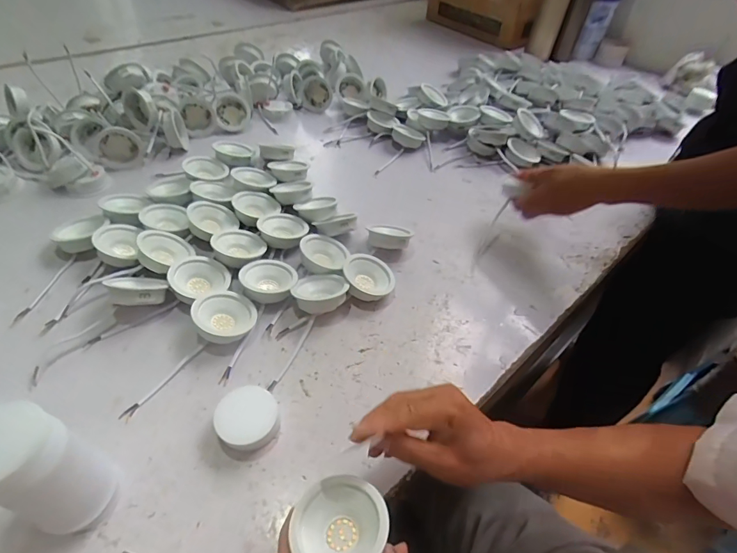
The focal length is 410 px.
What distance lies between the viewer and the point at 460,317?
0.53m

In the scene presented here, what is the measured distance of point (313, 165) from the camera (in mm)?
740

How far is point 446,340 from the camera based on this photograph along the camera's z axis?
0.51 meters

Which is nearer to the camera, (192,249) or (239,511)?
(239,511)

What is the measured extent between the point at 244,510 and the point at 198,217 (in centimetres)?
39.2

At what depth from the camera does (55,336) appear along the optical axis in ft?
1.53

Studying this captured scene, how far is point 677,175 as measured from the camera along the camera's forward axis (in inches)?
19.30

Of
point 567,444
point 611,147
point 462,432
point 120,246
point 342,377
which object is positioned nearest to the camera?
point 462,432

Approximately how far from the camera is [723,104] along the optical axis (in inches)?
24.31

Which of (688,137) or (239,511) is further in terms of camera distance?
(688,137)

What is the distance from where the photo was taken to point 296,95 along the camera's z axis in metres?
0.91

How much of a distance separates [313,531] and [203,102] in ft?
2.45

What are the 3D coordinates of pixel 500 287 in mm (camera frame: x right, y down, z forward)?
(187, 16, 581)

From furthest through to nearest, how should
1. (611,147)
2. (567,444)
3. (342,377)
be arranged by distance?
(611,147), (342,377), (567,444)

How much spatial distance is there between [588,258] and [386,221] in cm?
32.0

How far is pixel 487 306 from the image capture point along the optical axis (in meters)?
0.55

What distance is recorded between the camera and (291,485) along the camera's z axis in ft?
1.25

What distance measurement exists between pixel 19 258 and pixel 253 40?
971mm

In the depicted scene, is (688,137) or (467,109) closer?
(688,137)

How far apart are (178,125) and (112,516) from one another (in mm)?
632

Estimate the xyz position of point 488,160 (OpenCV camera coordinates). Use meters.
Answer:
(0.236, -0.227, 0.807)

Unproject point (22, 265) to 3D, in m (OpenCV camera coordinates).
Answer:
(-0.459, -0.014, 0.543)

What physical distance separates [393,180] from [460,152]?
180 mm
